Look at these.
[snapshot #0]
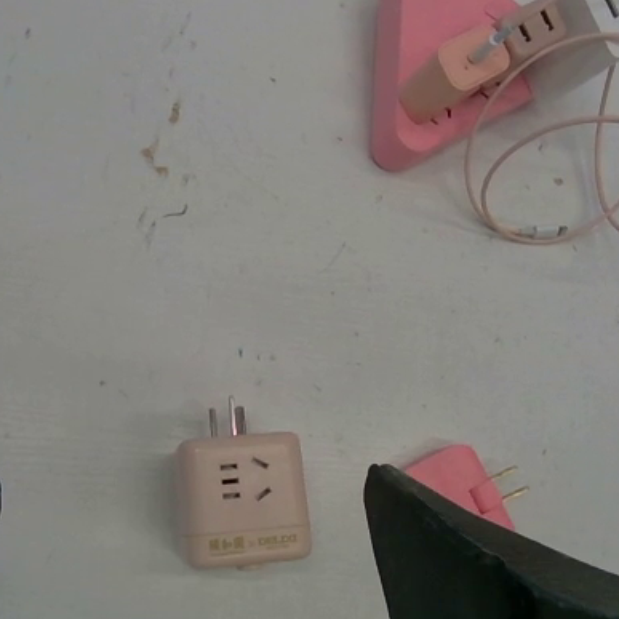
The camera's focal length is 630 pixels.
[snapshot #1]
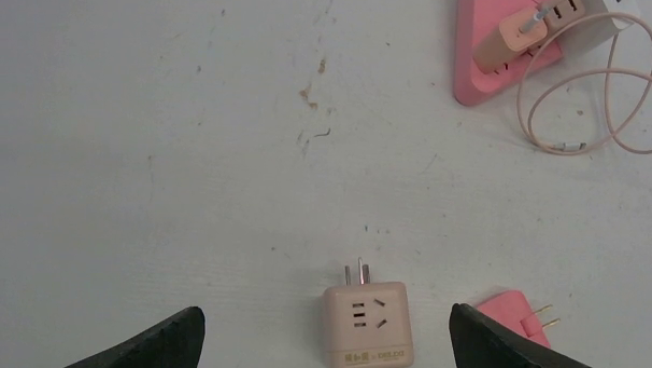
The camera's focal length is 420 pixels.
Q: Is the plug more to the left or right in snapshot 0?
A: right
